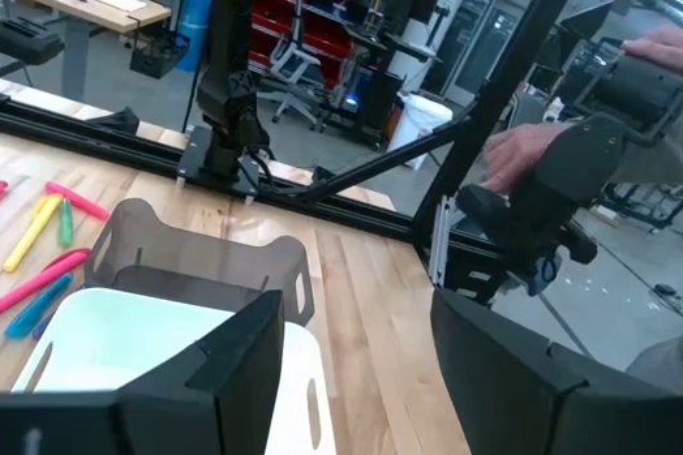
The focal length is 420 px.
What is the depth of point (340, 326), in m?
0.51
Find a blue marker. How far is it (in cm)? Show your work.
Position in the image: (28, 318)
Edge pixels: (10, 337), (72, 275)
Size in pixels = sqrt((72 - 10)^2 + (337 - 275)^2) = 88 px
Actual size: about 8.1 cm
Distance from the camera = focal length * actual size / size in pixels = 420 * 8.1 / 88 = 38.7 cm
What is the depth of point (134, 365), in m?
0.35
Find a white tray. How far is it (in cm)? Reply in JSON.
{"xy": [117, 331], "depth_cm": 32.6}
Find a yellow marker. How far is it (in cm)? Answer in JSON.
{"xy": [48, 204], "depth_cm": 48.0}
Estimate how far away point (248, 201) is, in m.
0.66
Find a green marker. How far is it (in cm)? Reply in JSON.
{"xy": [65, 227], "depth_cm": 46.6}
